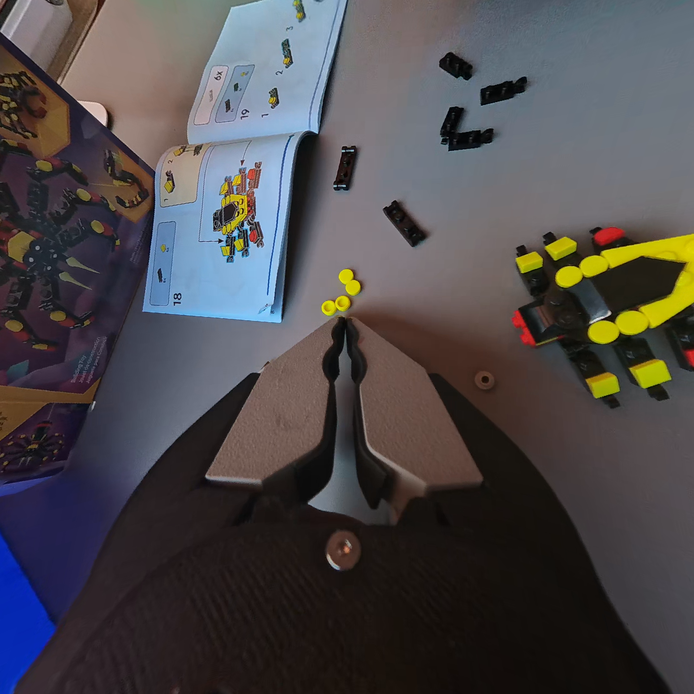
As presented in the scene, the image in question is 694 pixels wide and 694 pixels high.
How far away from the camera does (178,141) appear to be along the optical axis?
22.2cm

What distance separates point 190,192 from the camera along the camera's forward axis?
18.3 centimetres

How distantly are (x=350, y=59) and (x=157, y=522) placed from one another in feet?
0.880

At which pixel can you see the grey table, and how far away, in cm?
(607, 492), 11.3 cm

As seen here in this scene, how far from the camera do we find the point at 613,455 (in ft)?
0.377

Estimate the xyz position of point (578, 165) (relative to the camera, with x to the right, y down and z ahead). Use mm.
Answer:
(113, -89, 142)

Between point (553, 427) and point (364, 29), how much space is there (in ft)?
0.889

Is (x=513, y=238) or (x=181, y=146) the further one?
(x=181, y=146)

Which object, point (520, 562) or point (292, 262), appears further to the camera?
point (292, 262)

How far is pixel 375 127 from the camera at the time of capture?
178 millimetres

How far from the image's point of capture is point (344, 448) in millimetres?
142

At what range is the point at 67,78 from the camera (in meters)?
0.281

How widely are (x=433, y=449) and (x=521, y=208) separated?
0.448 feet

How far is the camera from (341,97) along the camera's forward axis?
19.0cm

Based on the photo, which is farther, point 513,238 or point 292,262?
point 292,262

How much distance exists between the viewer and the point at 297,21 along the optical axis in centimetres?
21.5

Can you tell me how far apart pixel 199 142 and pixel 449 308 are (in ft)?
0.707

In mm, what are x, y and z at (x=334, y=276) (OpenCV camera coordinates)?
(-7, -40, 164)
